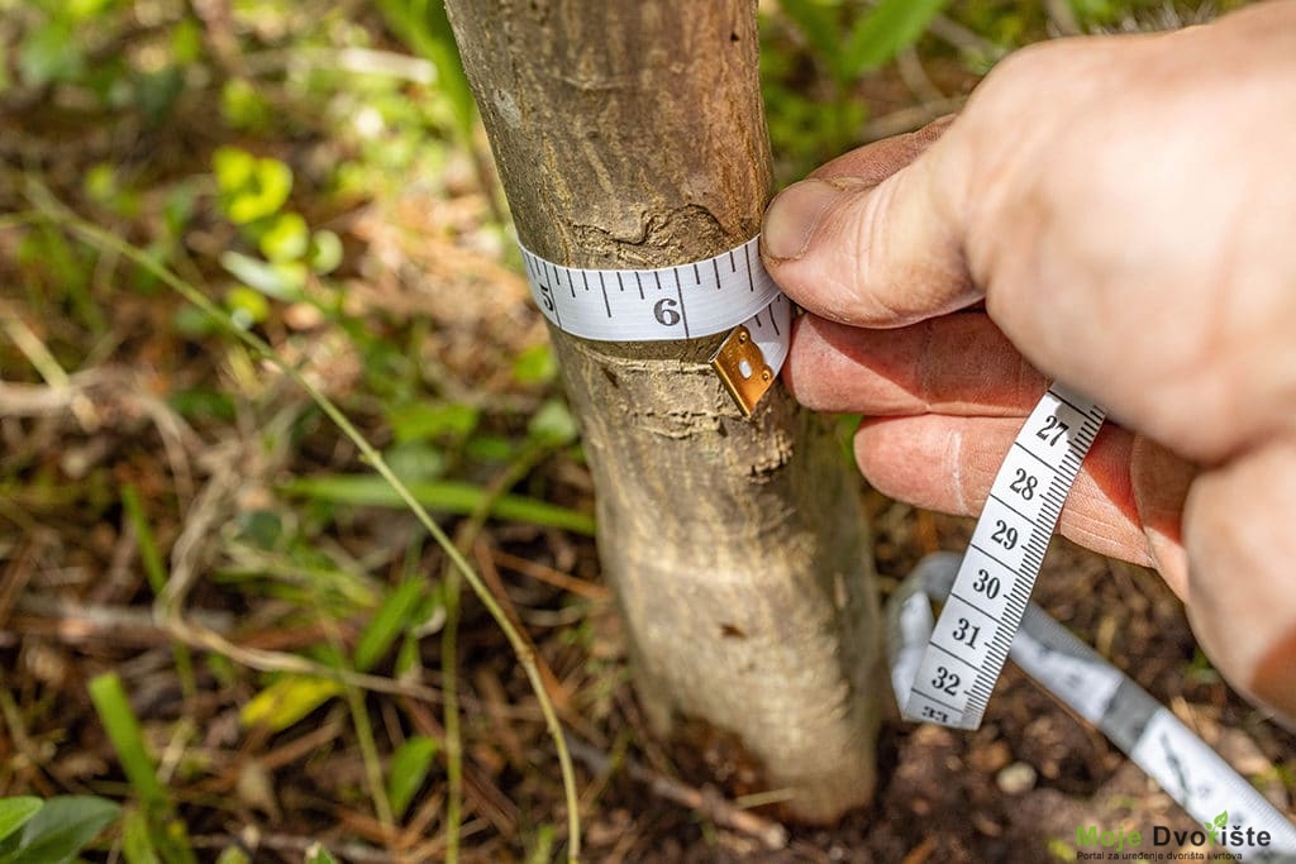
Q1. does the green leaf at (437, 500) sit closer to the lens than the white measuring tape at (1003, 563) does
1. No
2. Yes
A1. 1. No

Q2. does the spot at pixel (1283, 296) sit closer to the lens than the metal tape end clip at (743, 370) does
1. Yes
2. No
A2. 1. Yes

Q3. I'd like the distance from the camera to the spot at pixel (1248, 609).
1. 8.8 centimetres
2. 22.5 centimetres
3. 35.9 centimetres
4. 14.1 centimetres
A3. 2. 22.5 centimetres

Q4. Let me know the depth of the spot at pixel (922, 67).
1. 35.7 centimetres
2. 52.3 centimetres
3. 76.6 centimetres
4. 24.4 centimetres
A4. 2. 52.3 centimetres

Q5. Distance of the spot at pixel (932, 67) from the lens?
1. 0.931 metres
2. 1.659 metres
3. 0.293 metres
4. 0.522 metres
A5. 4. 0.522 metres

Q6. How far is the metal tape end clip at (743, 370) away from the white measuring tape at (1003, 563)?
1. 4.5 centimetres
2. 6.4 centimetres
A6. 2. 6.4 centimetres

